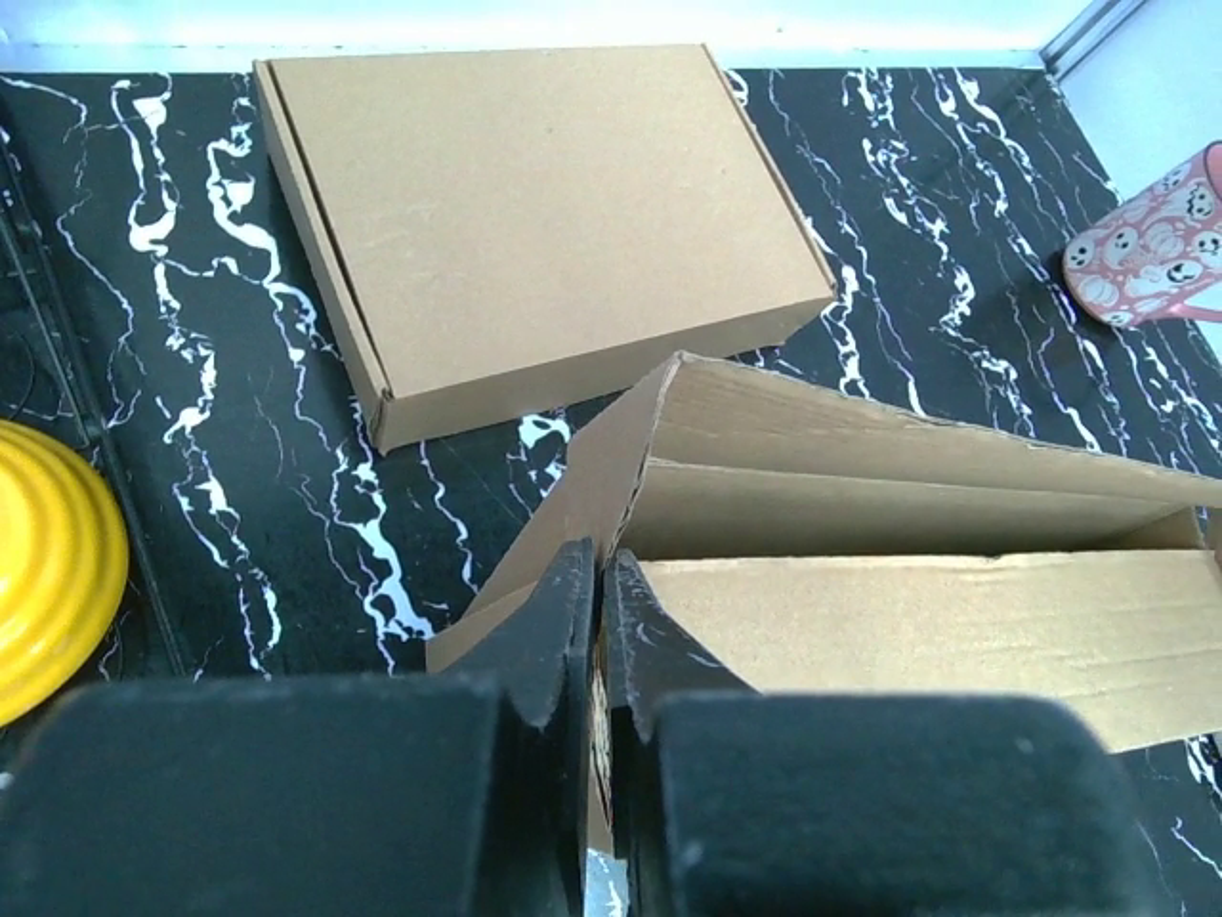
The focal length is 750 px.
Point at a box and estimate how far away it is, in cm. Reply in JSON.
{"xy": [527, 224], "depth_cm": 36.3}
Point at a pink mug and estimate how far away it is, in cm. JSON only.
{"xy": [1148, 262], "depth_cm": 53.7}
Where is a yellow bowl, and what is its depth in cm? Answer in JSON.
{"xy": [62, 520], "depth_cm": 26.5}
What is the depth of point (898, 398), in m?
0.49
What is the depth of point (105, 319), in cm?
34.1
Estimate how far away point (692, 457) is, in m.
0.19
